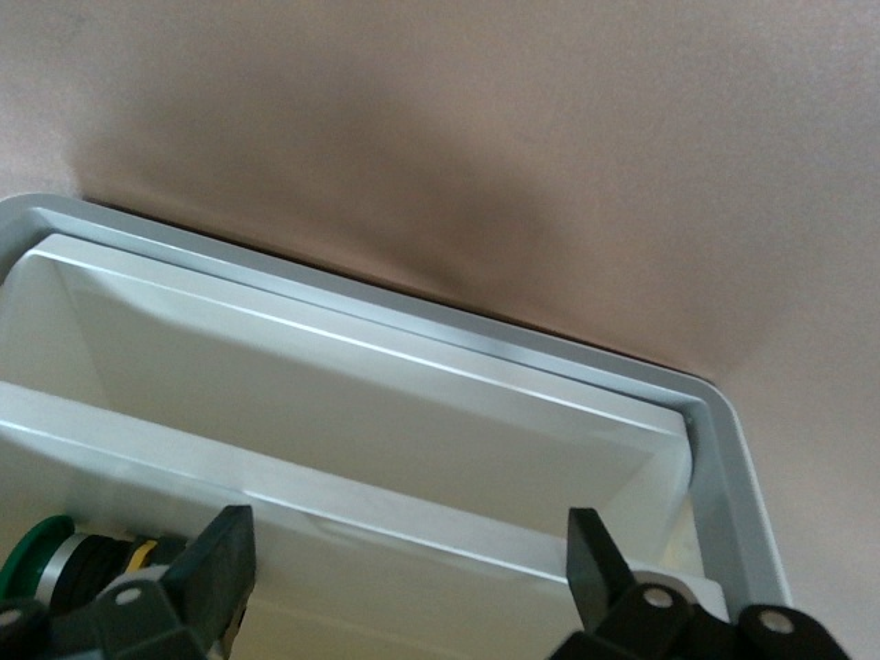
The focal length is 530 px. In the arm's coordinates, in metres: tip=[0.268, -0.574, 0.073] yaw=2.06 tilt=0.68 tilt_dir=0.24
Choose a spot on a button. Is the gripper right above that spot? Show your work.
Button: at (35, 552)
Spot straight below the gripper: (410, 537)
Error right in the picture ~ -0.110 m
Error up in the picture ~ 0.003 m
Picture right, in the arm's axes = (cos(yaw), sin(yaw)) = (cos(2.06), sin(2.06)) = (-0.470, 0.883)
Picture up, in the arm's axes = (-sin(yaw), cos(yaw)) = (-0.883, -0.470)
Move = error right * picture right + error up * picture up = -0.110 * (-0.470, 0.883) + 0.003 * (-0.883, -0.470) = (0.049, -0.099) m
Goal = tip + move = (0.268, -0.574) + (0.049, -0.099) = (0.317, -0.673) m
Distance to move = sqrt(0.049**2 + (-0.099)**2) = 0.110 m
Lined up (within 0.02 m)? 0.110 >= 0.02, so no
